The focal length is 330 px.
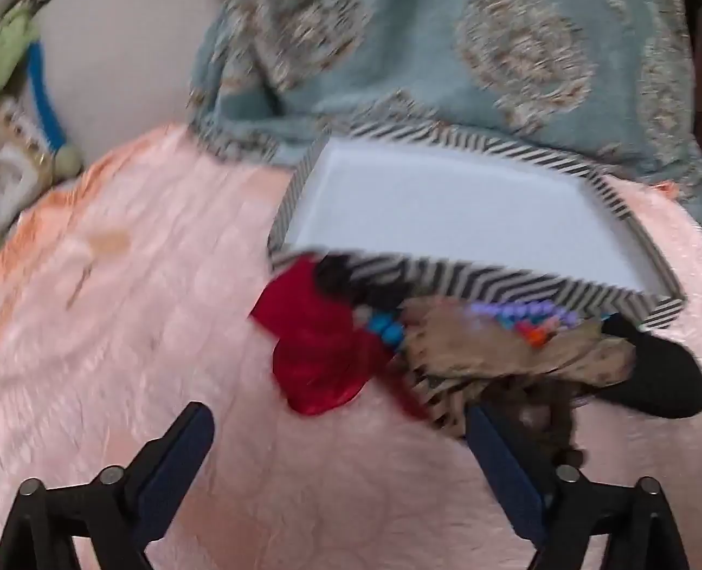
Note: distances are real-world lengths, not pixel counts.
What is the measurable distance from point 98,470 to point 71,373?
6.4 centimetres

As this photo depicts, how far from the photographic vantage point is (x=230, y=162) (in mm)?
371

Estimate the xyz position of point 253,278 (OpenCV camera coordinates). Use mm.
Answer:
(-66, -5, 218)

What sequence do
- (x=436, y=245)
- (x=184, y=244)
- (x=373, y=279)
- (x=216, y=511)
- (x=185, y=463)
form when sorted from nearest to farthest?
(x=185, y=463) < (x=216, y=511) < (x=373, y=279) < (x=184, y=244) < (x=436, y=245)

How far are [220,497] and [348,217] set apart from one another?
0.222 m

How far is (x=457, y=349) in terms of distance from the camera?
0.126 meters

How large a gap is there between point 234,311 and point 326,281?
7.2 cm

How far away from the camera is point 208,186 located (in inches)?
12.89

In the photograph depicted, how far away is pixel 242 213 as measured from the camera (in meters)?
0.270

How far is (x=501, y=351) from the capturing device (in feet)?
0.425

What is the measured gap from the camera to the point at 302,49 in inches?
14.48

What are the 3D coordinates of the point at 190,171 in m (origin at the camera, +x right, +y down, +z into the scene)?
(-0.194, -0.142, 0.357)

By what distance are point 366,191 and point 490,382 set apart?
0.218 m

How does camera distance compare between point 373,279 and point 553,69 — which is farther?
point 553,69

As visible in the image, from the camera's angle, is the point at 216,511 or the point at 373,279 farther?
the point at 373,279

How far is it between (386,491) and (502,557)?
0.210 ft

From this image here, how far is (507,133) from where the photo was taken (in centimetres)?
38.0

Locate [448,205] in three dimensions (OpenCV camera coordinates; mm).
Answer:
(88, -73, 288)

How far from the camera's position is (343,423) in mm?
148

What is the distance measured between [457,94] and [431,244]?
0.860ft

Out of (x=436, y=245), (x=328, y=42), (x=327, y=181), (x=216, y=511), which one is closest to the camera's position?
(x=216, y=511)

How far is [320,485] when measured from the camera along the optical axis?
0.125 m

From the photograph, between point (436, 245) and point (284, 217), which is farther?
point (436, 245)
